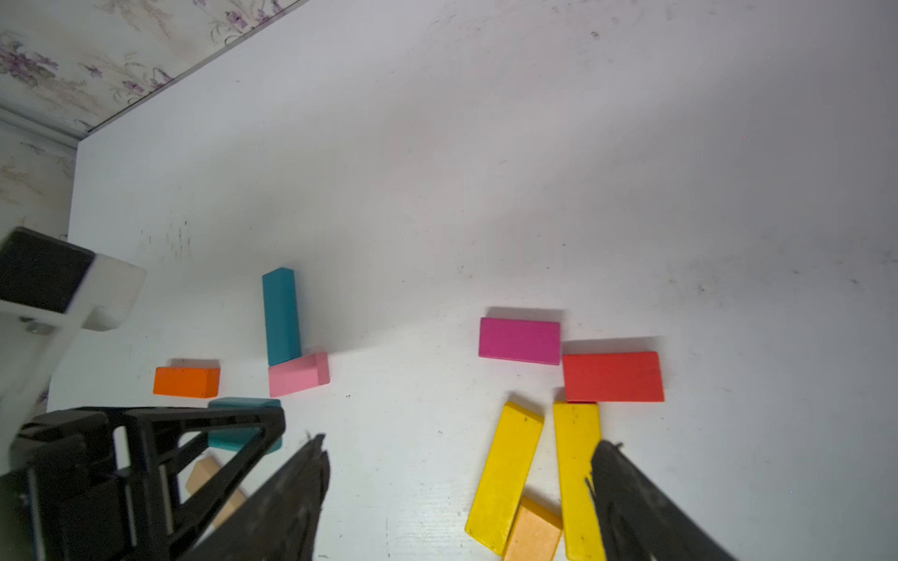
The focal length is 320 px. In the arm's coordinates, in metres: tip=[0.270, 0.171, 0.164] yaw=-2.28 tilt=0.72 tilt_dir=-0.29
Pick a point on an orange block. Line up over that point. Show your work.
Orange block: pixel (534, 538)
Where the gripper would land: (524, 391)
Error right in the picture ≈ 0.005 m
Error up in the picture ≈ -0.089 m
Picture right, in the arm's axes = (cos(yaw), sin(yaw)) = (cos(-2.28), sin(-2.28)) = (-0.651, -0.759)
Picture up, in the arm's axes = (-sin(yaw), cos(yaw)) = (0.759, -0.651)
Move = error right × picture right + error up × picture up = 0.005 × (-0.651, -0.759) + (-0.089) × (0.759, -0.651) = (-0.071, 0.054) m
Target = tip + move = (0.270, 0.171) + (-0.071, 0.054) = (0.199, 0.225) m
Length of the move = √((-0.071)² + 0.054²) = 0.089 m
Lined up before the move (within 0.02 m)? 0.089 ≥ 0.02, so no
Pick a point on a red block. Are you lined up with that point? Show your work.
Red block: pixel (600, 377)
Where the gripper would land: (524, 391)
Error right in the picture ≈ 0.053 m
Error up in the picture ≈ 0.012 m
Picture right, in the arm's axes = (cos(yaw), sin(yaw)) = (cos(-2.28), sin(-2.28)) = (-0.651, -0.759)
Picture up, in the arm's axes = (-sin(yaw), cos(yaw)) = (0.759, -0.651)
Move = error right × picture right + error up × picture up = 0.053 × (-0.651, -0.759) + 0.012 × (0.759, -0.651) = (-0.025, -0.048) m
Target = tip + move = (0.270, 0.171) + (-0.025, -0.048) = (0.245, 0.123) m
Length of the move = √((-0.025)² + (-0.048)²) = 0.054 m
Lined up (within 0.02 m)? 0.054 ≥ 0.02, so no
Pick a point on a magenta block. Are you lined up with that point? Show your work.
Magenta block: pixel (512, 340)
Where the gripper would land: (524, 391)
Error right in the picture ≈ -0.005 m
Error up in the picture ≈ 0.035 m
Picture right, in the arm's axes = (cos(yaw), sin(yaw)) = (cos(-2.28), sin(-2.28)) = (-0.651, -0.759)
Picture up, in the arm's axes = (-sin(yaw), cos(yaw)) = (0.759, -0.651)
Move = error right × picture right + error up × picture up = -0.005 × (-0.651, -0.759) + 0.035 × (0.759, -0.651) = (0.030, -0.019) m
Target = tip + move = (0.270, 0.171) + (0.030, -0.019) = (0.300, 0.152) m
Length of the move = √(0.030² + (-0.019)²) = 0.036 m
Lined up (within 0.02 m)? 0.036 ≥ 0.02, so no
